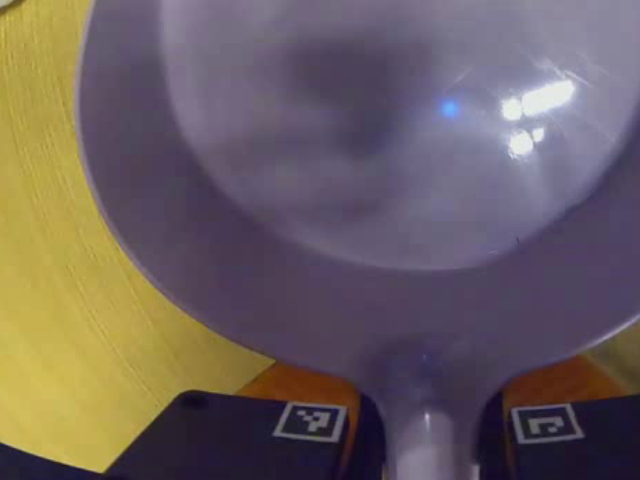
The dustpan at x=409, y=100 sits 13.6 cm from the camera.
The scene depth at the point at x=208, y=98 is 14.7 cm.
The camera sees the point at x=550, y=194 at a depth of 13.3 cm.
